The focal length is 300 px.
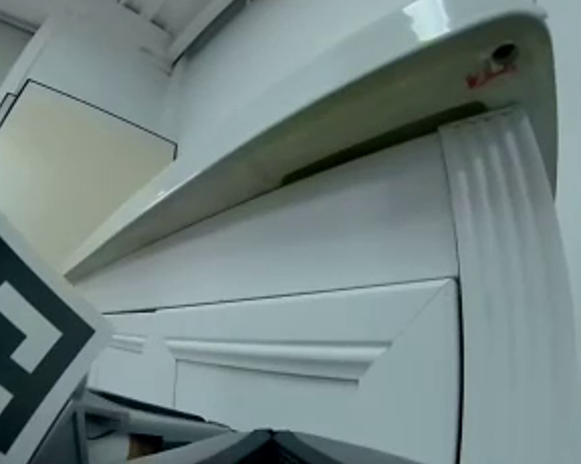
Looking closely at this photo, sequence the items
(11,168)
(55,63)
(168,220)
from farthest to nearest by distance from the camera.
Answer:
(55,63) > (11,168) > (168,220)

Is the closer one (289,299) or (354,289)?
(354,289)

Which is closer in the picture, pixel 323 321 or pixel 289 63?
pixel 323 321

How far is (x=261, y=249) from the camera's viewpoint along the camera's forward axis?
0.240 m

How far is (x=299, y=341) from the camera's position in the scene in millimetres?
187

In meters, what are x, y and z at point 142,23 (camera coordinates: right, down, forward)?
(-1.115, -1.666, 2.076)

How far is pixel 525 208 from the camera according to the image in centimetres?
12.9

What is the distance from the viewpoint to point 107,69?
185.6cm

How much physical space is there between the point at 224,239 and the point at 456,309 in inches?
7.96

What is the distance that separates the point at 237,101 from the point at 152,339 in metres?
1.331

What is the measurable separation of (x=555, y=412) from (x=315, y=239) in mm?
166

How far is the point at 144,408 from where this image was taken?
173mm

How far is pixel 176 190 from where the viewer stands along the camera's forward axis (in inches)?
10.72

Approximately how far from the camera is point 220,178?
0.822 ft

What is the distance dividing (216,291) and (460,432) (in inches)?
8.38

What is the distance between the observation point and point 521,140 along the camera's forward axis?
0.459 feet

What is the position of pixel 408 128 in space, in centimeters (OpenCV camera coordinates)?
(7.2, -6.5, 18.2)

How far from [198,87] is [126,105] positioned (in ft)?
1.675

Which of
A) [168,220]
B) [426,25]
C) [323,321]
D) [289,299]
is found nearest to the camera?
[426,25]

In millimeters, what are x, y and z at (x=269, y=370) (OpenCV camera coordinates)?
(-15, 95, 196)

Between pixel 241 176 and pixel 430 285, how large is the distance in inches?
6.51

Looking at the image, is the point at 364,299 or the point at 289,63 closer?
the point at 364,299

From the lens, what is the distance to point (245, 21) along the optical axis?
1.760m
